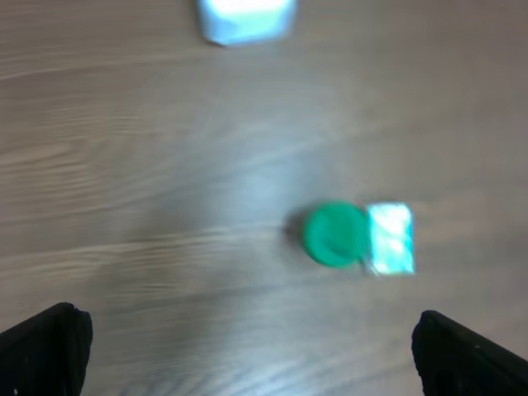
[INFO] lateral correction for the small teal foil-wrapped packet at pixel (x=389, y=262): right
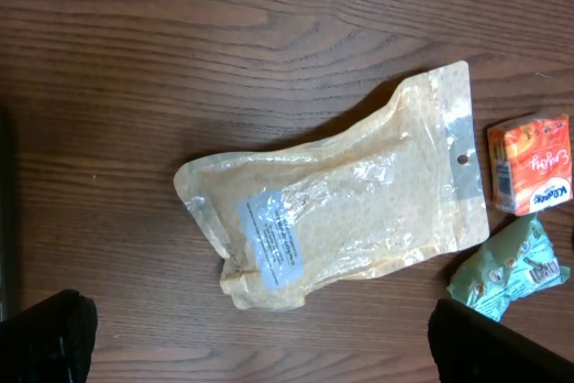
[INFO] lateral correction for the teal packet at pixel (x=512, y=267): right
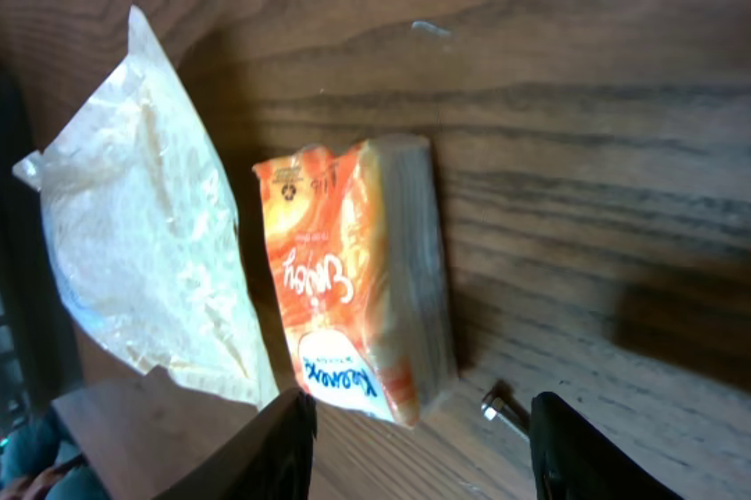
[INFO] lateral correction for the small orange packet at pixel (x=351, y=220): left
